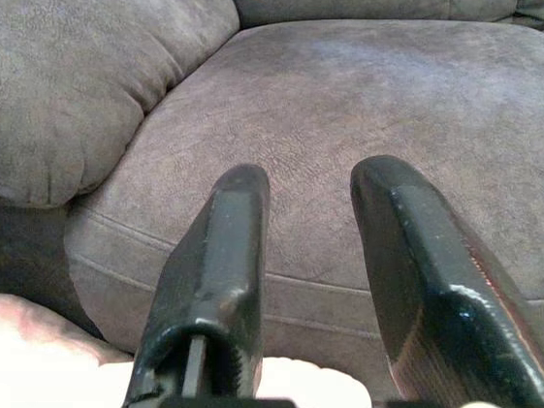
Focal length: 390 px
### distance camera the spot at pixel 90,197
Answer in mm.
319 mm

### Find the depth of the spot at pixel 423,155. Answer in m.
0.308 m

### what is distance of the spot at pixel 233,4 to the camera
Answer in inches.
25.1 in

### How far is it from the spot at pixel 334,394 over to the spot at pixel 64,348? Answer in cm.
25.4 cm

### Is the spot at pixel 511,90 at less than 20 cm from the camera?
no

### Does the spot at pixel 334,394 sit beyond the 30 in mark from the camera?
no

